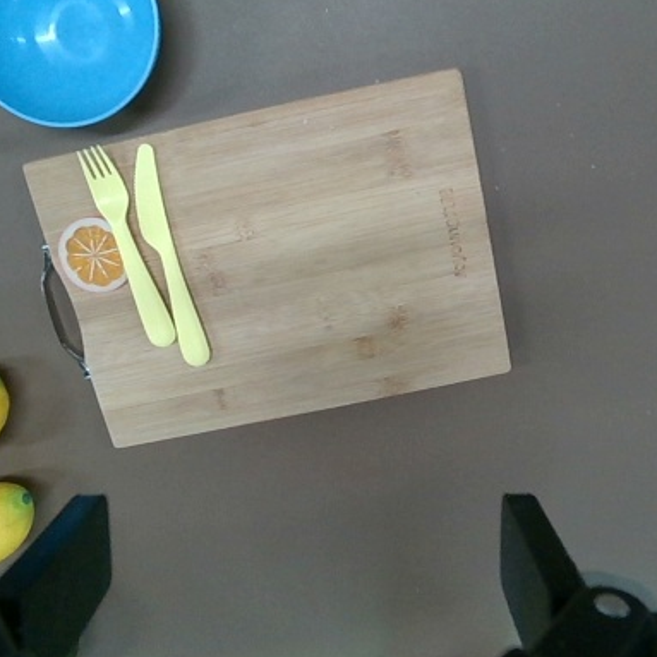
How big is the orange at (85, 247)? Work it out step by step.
True span ≈ 5.6 cm
Endpoints: (77, 222), (100, 292)
Apparent span = √((100 - 77)² + (292 - 222)²) = 74 px
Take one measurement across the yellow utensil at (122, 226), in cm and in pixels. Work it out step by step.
True span ≈ 15.8 cm
Endpoints: (92, 148), (169, 345)
Apparent span = √((169 - 92)² + (345 - 148)²) = 212 px
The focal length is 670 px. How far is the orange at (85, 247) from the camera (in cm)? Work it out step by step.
Depth = focal length × true span / apparent span = 670 × 5.6 / 74 = 50.7 cm
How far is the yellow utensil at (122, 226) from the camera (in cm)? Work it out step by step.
Depth = focal length × true span / apparent span = 670 × 15.8 / 212 = 49.9 cm
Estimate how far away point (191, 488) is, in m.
0.56
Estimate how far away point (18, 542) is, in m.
0.54
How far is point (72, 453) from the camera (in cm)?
55.6
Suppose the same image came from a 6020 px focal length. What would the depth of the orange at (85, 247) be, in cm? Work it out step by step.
Depth = focal length × true span / apparent span = 6020 × 5.6 / 74 = 455.6 cm
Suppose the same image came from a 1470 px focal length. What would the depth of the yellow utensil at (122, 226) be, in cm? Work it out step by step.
Depth = focal length × true span / apparent span = 1470 × 15.8 / 212 = 109.6 cm
